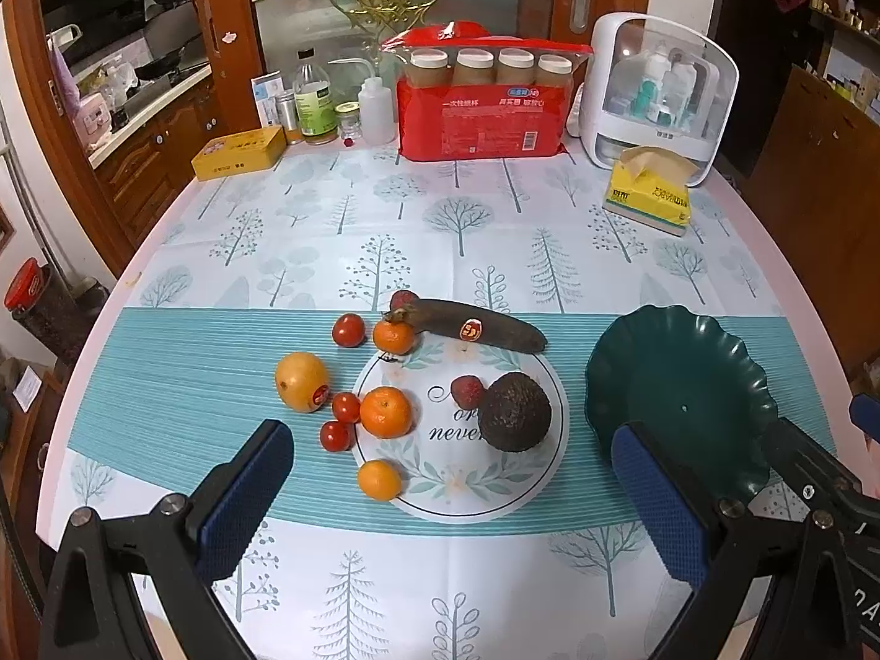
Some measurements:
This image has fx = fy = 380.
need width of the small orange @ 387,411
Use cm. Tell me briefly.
Around 4.3 cm across.
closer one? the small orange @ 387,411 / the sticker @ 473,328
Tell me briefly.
Looks like the small orange.
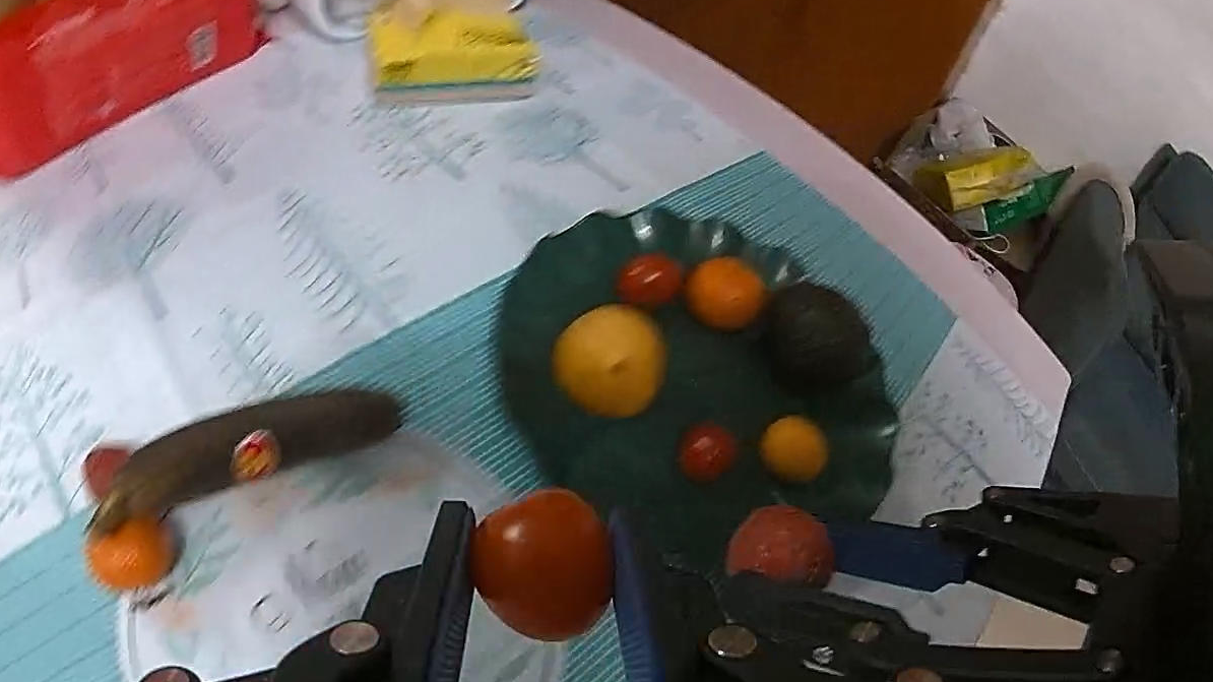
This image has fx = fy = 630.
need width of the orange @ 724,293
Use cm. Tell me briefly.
Around 4.6 cm across.
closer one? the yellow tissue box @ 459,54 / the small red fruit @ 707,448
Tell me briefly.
Looks like the small red fruit.
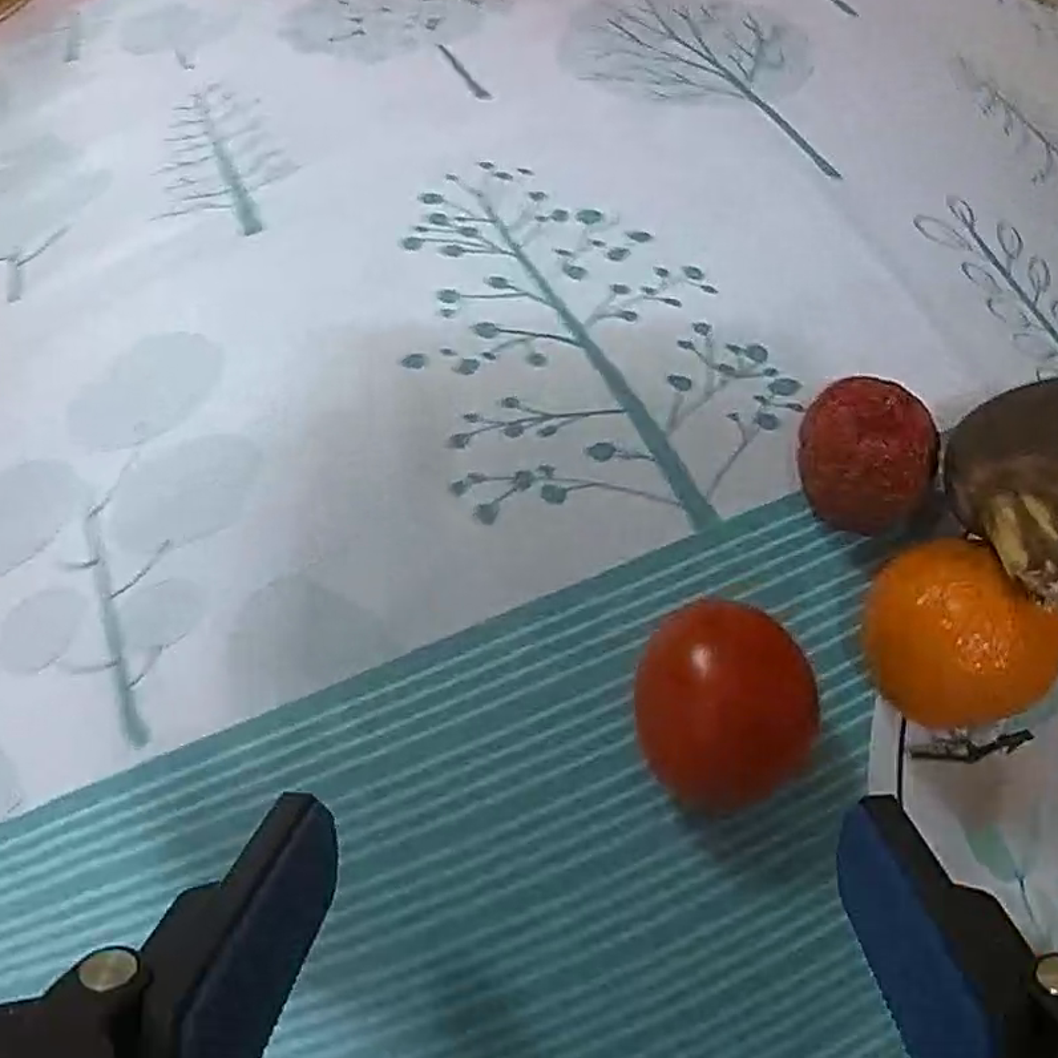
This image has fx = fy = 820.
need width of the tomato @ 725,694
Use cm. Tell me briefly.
Around 3.2 cm across.
